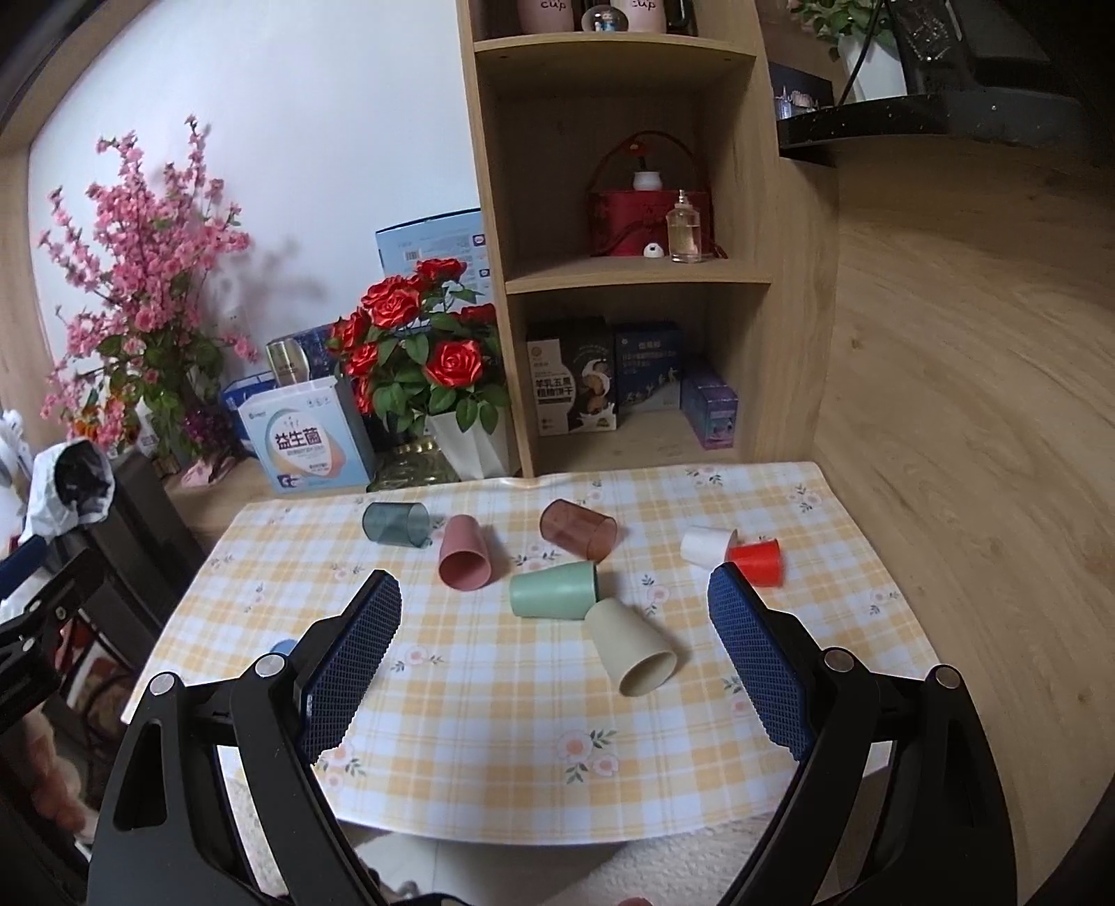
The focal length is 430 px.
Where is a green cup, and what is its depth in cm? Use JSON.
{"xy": [559, 592], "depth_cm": 46.7}
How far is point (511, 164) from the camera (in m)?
0.710
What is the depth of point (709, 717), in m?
0.361
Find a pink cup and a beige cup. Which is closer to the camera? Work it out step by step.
Pink cup: pixel (462, 561), depth ≈ 57.3 cm
Beige cup: pixel (633, 649), depth ≈ 38.1 cm
Depths: 38.1 < 57.3
Answer: beige cup
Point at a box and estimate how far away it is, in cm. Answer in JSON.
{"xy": [307, 432], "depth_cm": 76.5}
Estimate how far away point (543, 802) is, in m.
0.309
